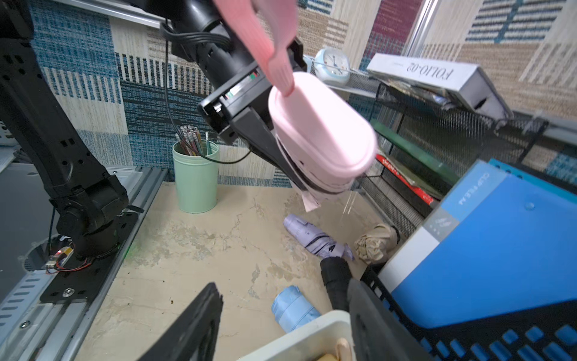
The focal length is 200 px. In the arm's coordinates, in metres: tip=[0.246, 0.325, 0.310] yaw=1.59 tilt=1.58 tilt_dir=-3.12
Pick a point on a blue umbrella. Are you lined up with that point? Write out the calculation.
Blue umbrella: pixel (293, 309)
Where the gripper would land if lowered vertically: below the picture
Offset right in the picture ≈ 0.070 m
Offset up in the picture ≈ 0.161 m
Picture right, in the arm's axes = (cos(yaw), sin(yaw)) = (cos(1.59), sin(1.59)) = (-0.019, 1.000)
Picture up, in the arm's axes = (-sin(yaw), cos(yaw)) = (-1.000, -0.019)
Move = offset right × picture right + offset up × picture up = 0.070 × (-0.019, 1.000) + 0.161 × (-1.000, -0.019) = (-0.162, 0.067) m
Goal = tip + move = (0.246, 0.325) + (-0.162, 0.067) = (0.084, 0.392) m
Distance to move = √((-0.162)² + 0.067²) = 0.175 m
Lined up (within 0.02 m)? 0.175 ≥ 0.02, so no
